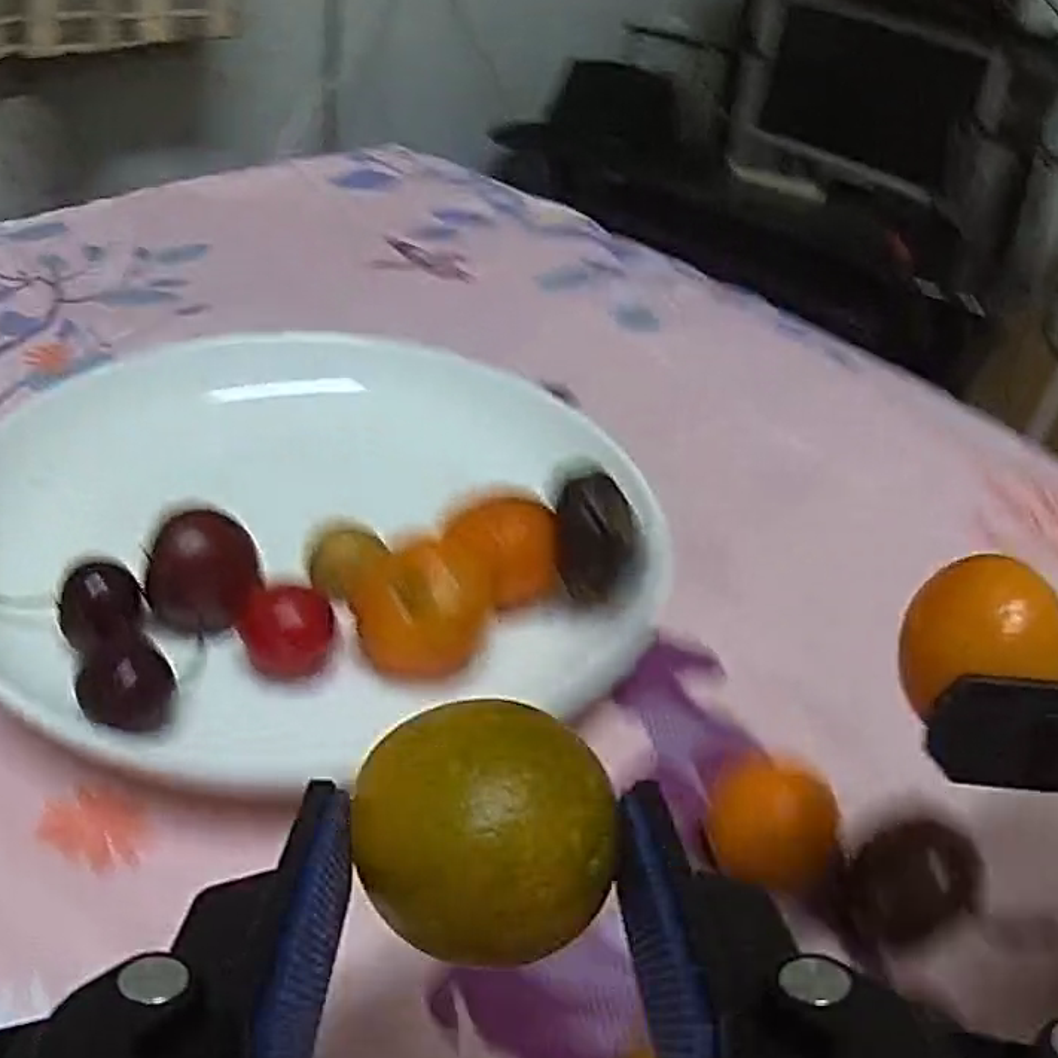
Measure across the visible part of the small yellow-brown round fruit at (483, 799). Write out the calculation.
Real size ≈ 3.6 cm
Edge pixels: (483, 700), (483, 964)
Size in pixels = 964 − 700 = 264 px
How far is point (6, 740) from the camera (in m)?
0.243
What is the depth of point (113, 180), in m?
1.014
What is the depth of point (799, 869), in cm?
22.4
